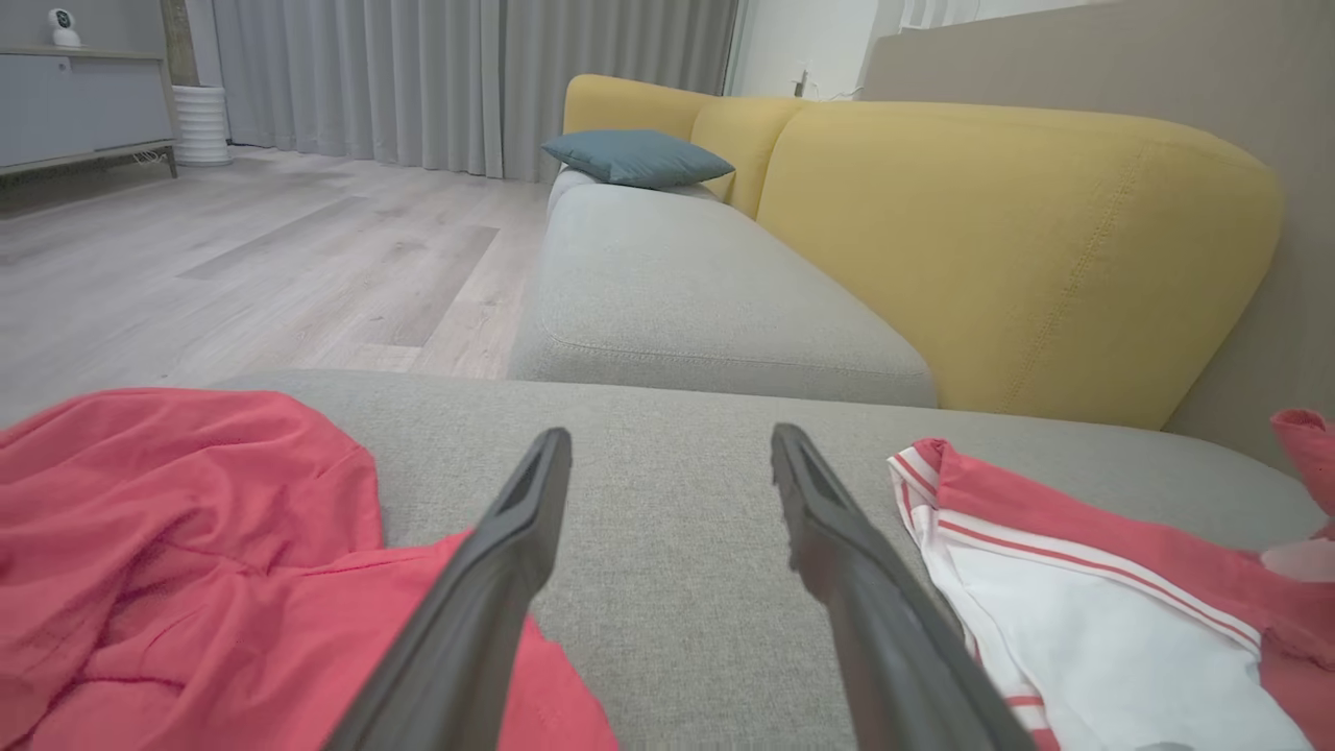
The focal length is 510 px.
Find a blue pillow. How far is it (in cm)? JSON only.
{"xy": [628, 158], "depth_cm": 153.5}
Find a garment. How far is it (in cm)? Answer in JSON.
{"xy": [1123, 619], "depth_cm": 23.2}
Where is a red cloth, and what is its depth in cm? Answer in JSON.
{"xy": [211, 598], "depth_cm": 17.7}
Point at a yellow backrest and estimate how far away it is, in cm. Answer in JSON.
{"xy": [1049, 236], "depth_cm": 58.2}
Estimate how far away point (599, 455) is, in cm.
32.7
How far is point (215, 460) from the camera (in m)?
0.221
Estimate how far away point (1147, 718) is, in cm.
19.6
